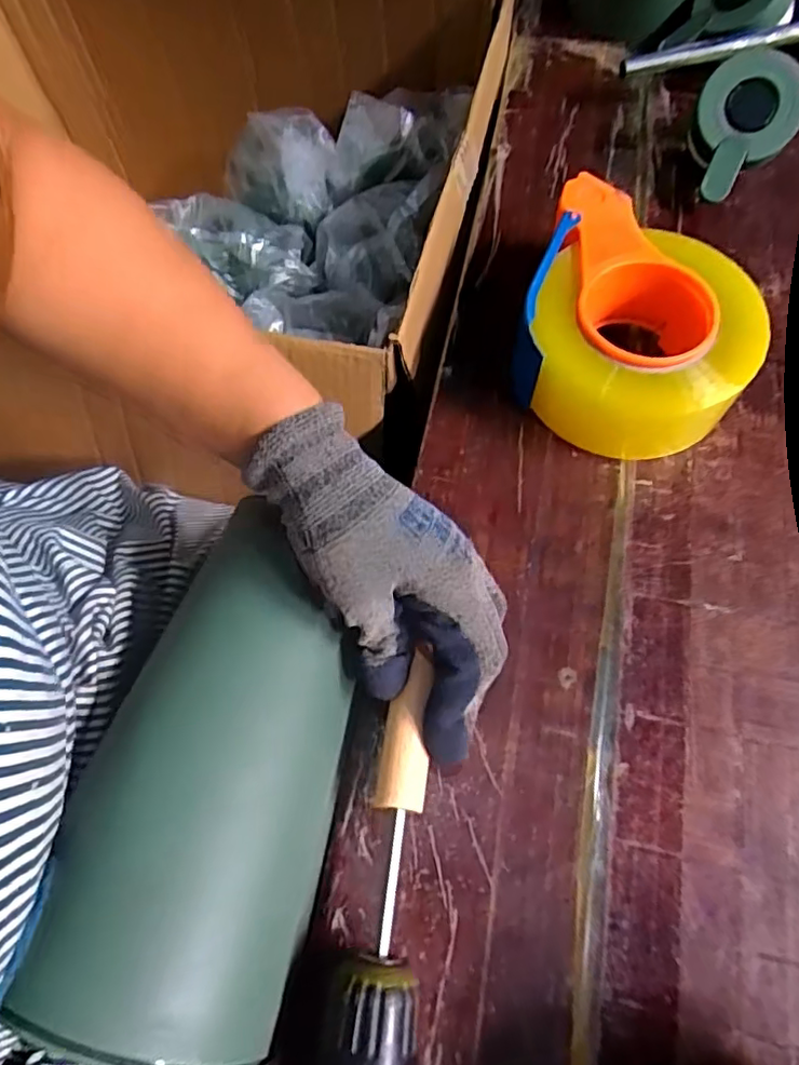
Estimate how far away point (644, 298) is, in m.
0.365
